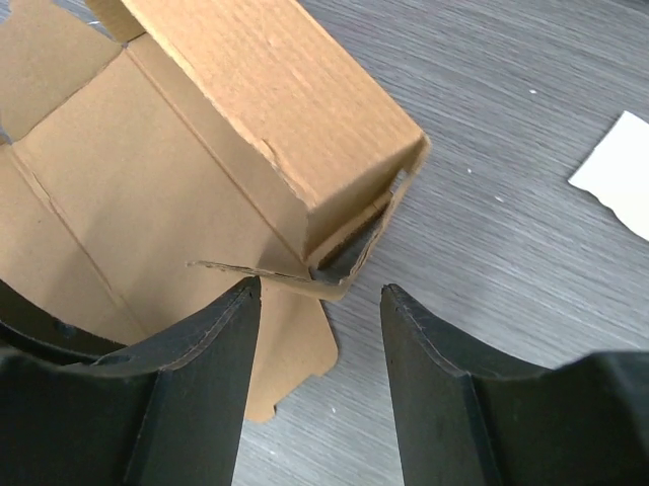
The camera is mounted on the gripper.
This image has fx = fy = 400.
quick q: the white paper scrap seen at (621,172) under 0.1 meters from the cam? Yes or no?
no
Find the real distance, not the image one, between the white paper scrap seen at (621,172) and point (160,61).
0.262 meters
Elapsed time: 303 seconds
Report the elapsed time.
303 seconds
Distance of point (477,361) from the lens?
0.075 meters
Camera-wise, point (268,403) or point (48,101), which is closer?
point (268,403)
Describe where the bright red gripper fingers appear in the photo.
The gripper fingers are black, not red, and they appear along the bottom of the photo.
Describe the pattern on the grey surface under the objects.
Streaky wood-grain lines
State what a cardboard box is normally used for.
Packing and storing items
